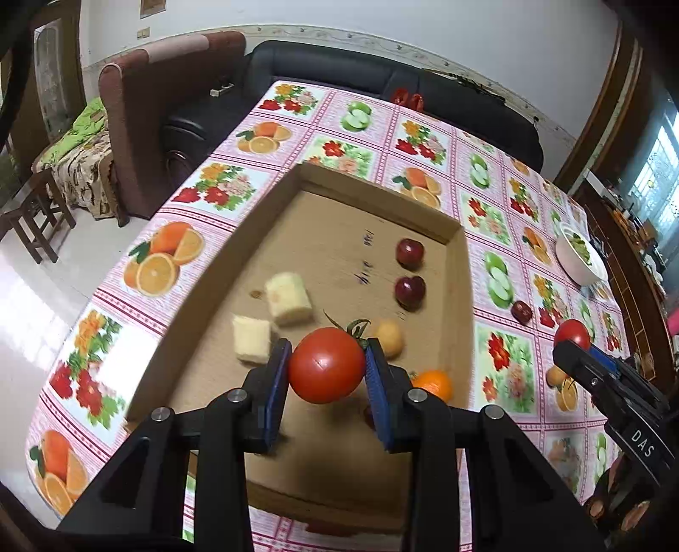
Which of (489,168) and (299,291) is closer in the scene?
(299,291)

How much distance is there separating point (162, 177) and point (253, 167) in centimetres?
117.3

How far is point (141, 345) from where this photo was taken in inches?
6.44

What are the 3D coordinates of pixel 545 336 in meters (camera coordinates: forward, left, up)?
(0.245, -0.286, -0.076)

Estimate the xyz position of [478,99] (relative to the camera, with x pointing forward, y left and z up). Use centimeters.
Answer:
(102.9, -86.4, 101.0)

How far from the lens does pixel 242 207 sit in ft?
0.889

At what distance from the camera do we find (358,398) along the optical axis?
0.175 m

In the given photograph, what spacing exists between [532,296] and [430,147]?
0.979ft

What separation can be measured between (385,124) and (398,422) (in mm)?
459

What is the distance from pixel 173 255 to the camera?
216 millimetres

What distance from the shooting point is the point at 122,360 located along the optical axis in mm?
152

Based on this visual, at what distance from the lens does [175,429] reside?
6.3 centimetres

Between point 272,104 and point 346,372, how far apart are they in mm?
452

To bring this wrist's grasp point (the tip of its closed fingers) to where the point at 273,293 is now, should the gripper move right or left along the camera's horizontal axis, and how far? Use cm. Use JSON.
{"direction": "left", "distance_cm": 3.8}

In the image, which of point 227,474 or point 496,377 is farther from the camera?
point 496,377

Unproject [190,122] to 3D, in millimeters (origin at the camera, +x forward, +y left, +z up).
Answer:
(895, 600, 693)

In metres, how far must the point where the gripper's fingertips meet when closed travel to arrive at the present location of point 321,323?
0.075

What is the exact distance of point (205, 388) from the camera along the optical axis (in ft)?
0.525

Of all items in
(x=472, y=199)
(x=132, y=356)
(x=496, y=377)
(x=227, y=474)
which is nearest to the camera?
(x=227, y=474)

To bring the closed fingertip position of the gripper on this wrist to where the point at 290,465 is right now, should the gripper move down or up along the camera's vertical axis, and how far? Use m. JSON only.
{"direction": "down", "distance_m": 0.090}

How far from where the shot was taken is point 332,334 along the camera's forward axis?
109 millimetres

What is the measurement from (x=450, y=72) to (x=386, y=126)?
132.4cm

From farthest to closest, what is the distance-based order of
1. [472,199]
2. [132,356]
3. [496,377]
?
[472,199] > [496,377] > [132,356]

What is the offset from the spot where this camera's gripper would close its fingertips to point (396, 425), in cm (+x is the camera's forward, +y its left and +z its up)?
(-6.2, -2.2, -1.0)

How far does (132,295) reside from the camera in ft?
0.604

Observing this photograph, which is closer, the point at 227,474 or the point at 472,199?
the point at 227,474

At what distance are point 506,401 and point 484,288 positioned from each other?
136mm
